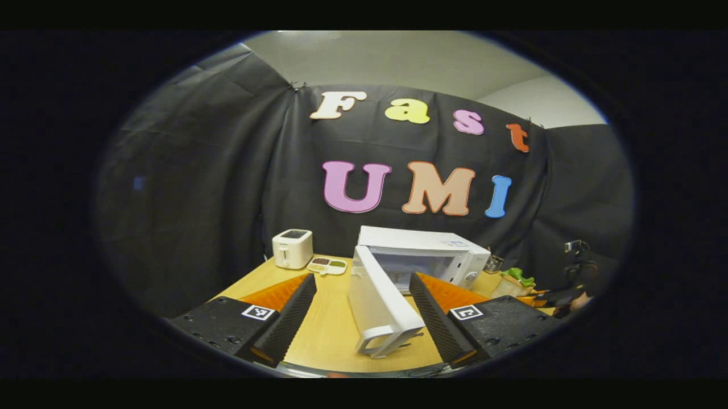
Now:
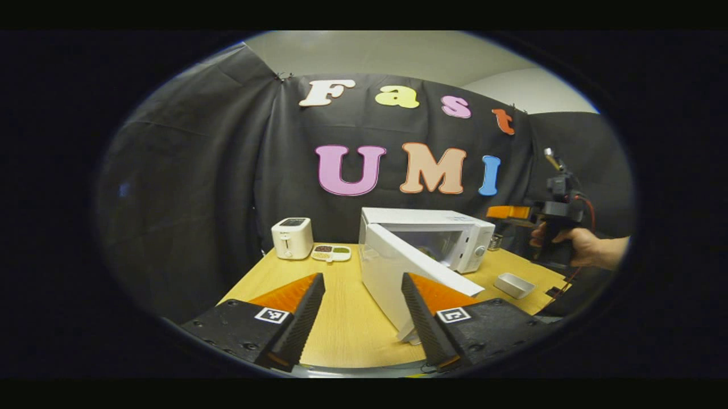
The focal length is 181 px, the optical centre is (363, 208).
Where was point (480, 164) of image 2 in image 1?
[490, 184]
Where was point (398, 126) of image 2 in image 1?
[407, 143]
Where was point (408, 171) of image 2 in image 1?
[411, 191]
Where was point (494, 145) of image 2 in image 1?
[506, 163]
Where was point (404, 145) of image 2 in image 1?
[410, 164]
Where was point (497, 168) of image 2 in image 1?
[508, 189]
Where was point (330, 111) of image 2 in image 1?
[340, 125]
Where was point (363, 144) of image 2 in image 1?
[369, 161]
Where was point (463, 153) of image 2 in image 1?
[471, 173]
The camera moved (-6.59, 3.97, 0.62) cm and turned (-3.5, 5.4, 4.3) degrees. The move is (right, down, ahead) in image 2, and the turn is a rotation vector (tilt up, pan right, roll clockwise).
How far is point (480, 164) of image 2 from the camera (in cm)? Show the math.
Match in image 1: (490, 184)
Lens distortion: too large to triangulate
Depth by eye ≈ 81.2 cm
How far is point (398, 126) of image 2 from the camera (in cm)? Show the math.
Match in image 1: (407, 143)
Lens distortion: too large to triangulate
Depth by eye ≈ 75.0 cm
